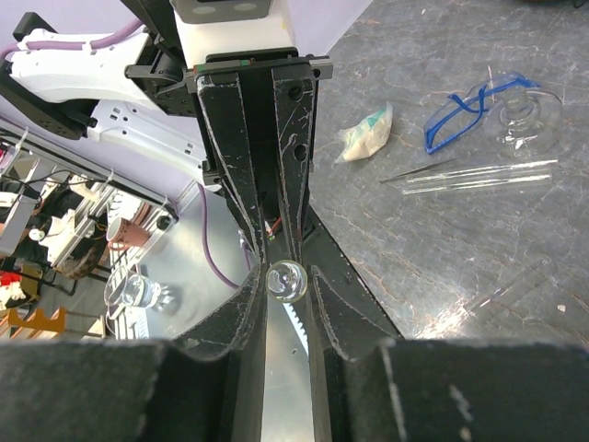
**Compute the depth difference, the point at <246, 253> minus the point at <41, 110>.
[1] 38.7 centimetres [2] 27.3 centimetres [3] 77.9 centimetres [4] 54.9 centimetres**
[2]

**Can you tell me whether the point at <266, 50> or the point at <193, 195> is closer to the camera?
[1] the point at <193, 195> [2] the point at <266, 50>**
[2]

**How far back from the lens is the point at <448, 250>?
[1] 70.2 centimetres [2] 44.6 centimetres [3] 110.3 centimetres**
[2]

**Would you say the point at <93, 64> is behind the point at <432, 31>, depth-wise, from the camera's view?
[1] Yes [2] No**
[2]

